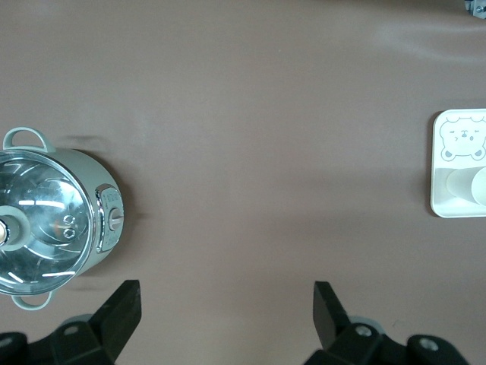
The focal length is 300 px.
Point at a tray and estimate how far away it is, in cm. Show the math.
Location: (456, 209)
Opposite edges: (458, 109), (458, 217)
Apparent size = 217 - 109 = 108 px
Physical size: about 22.0 cm
Depth = focal length * physical size / apparent size = 300 * 22.0 / 108 = 61.1 cm
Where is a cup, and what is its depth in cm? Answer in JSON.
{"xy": [459, 186], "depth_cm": 57.3}
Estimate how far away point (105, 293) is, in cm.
62.6
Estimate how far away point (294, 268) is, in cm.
62.5
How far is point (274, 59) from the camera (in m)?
0.583
